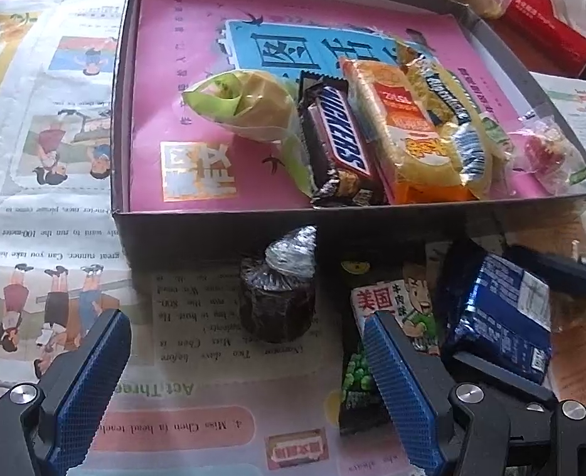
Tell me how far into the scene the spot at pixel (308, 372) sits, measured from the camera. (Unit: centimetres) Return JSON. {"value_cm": 14.3}
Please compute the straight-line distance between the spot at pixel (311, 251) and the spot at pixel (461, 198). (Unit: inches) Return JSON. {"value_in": 3.7}
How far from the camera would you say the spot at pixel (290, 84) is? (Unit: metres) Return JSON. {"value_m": 0.190}
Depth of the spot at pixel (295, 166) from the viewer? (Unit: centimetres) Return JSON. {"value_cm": 16.7}
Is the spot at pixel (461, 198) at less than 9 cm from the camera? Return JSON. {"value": false}
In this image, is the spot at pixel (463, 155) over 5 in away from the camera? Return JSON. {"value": true}
